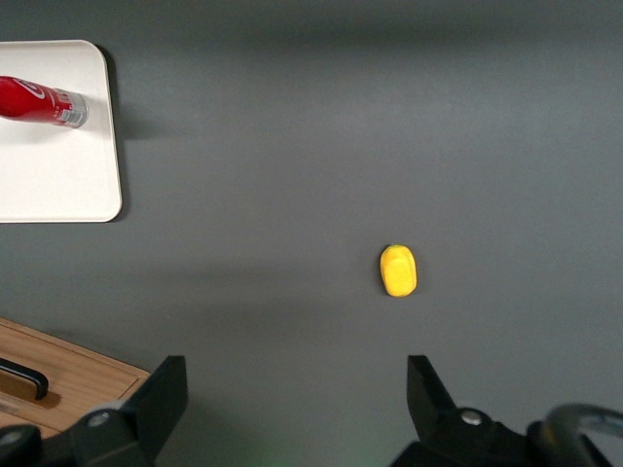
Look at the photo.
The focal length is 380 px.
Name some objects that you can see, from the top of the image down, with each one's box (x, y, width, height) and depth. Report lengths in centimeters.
1. white tray: [0, 40, 122, 183]; 58.2 cm
2. red soda can: [0, 76, 89, 52]; 44.2 cm
3. yellow oval object: [380, 244, 37, 53]; 54.6 cm
4. wooden drawer box: [0, 318, 149, 119]; 56.9 cm

